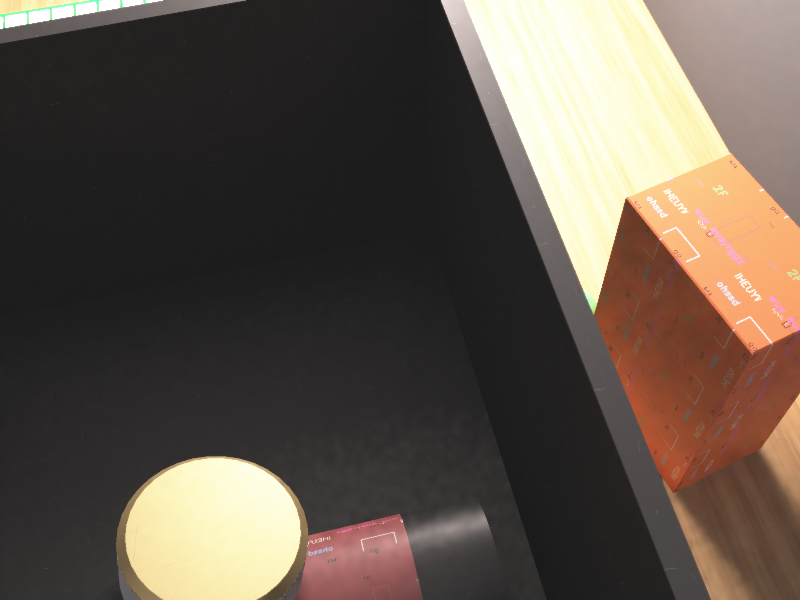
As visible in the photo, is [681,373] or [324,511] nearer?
[681,373]

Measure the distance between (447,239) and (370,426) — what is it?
0.125 metres

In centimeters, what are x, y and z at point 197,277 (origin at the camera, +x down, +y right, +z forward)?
(-1.5, -13.7, 63.9)

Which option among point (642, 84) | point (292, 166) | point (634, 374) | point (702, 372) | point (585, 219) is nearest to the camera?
point (702, 372)

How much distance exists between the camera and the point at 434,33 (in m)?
0.493

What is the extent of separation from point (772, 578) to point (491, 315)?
21.6cm

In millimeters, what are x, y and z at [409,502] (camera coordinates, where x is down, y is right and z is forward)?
(118, 6, 548)

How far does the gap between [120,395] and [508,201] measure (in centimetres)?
30.5

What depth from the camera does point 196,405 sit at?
586 mm

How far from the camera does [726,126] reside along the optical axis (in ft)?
2.253

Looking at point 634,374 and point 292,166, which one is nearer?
point 634,374

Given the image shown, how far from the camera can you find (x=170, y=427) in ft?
1.899

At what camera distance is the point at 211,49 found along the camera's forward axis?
1.589 feet

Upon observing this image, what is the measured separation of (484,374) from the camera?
560mm

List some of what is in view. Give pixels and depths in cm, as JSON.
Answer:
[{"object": "can", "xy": [212, 534], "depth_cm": 42.1}]

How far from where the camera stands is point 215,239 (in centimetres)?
61.1

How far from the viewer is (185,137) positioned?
0.531m

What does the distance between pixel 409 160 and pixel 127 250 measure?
0.188 m
